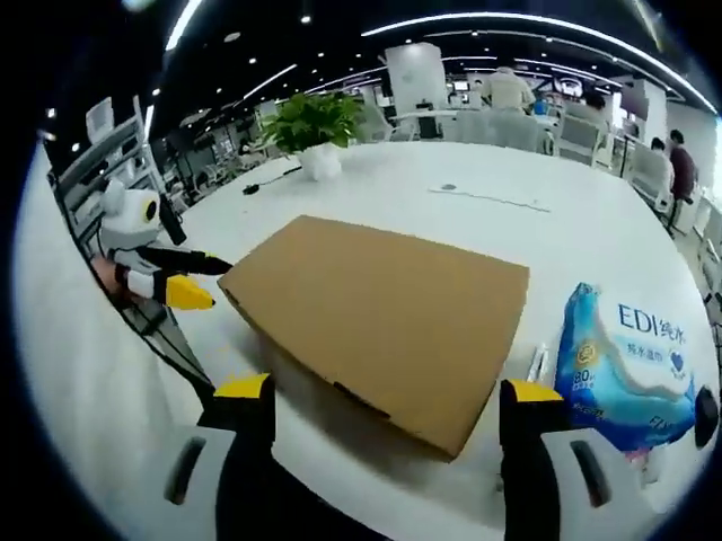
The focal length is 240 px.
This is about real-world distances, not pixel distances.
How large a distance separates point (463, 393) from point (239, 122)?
668.6cm

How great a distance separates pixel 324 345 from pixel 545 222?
1.473 feet

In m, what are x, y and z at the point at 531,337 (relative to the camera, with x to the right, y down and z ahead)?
(0.170, 0.070, 0.219)

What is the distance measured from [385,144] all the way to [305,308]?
114.2cm

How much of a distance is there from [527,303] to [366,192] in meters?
0.477

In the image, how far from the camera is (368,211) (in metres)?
0.504

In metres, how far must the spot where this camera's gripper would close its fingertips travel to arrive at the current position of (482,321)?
0.063

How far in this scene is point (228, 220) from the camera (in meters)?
0.689

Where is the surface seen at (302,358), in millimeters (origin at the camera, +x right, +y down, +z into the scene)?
(-52, 57, 148)

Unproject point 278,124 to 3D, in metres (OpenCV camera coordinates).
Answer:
(-0.332, -0.493, 0.614)

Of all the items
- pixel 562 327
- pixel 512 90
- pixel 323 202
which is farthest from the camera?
pixel 512 90

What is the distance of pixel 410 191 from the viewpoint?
1.813 ft

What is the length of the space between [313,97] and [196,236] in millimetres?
627

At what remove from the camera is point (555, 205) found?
0.418 metres

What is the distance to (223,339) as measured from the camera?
28.9 centimetres

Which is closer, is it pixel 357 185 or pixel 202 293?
pixel 202 293

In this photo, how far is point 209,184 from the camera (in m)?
4.048

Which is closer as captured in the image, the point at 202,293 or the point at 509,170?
the point at 202,293

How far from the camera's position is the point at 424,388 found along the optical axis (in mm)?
119

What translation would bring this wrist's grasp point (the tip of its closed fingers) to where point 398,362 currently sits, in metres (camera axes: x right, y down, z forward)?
(0.000, -0.003, 0.008)

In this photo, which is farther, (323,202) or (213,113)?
(213,113)

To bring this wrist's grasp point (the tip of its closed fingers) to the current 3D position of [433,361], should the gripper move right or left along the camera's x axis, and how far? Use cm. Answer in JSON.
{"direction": "right", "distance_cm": 2.1}

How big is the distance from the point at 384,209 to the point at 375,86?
6021 mm

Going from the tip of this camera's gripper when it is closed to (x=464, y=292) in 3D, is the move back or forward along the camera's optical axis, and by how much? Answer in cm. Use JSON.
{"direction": "forward", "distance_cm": 3.8}

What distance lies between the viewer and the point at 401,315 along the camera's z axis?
6.38 inches

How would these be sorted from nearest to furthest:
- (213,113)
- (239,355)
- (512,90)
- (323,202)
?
(239,355), (323,202), (512,90), (213,113)

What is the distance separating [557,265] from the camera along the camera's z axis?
288 millimetres
